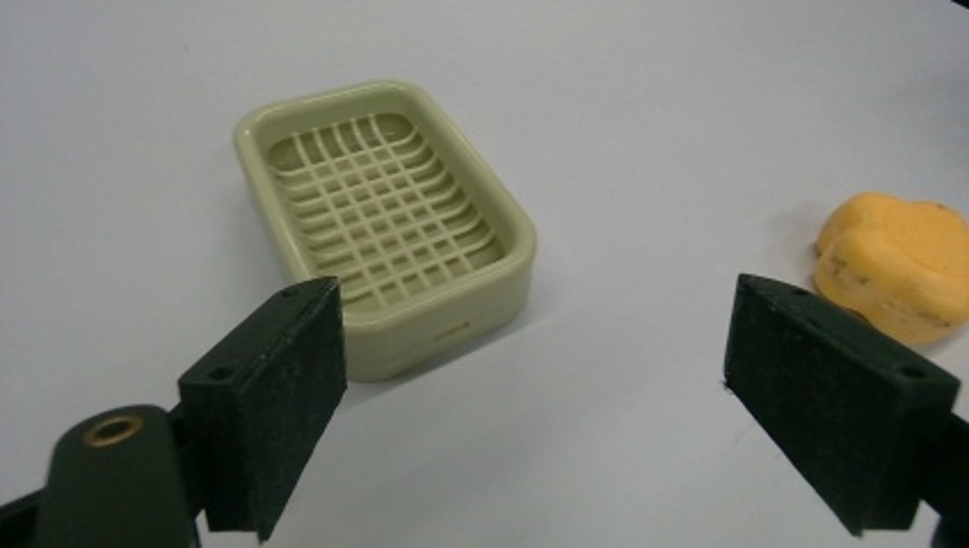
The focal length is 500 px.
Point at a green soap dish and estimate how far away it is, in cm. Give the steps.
Position in the image: (391, 211)
Opposite edges: (285, 264), (484, 165)
Apparent size = √((484 − 285)² + (264 − 165)²) = 222 px
Physical size ≈ 8.4 cm
Distance from the camera = focal length × physical size / apparent size = 500 × 8.4 / 222 = 18.9 cm
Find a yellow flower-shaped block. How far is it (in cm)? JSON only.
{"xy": [892, 243], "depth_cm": 19.1}
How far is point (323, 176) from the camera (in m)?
0.21
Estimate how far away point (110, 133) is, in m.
0.23
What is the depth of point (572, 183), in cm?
24.4
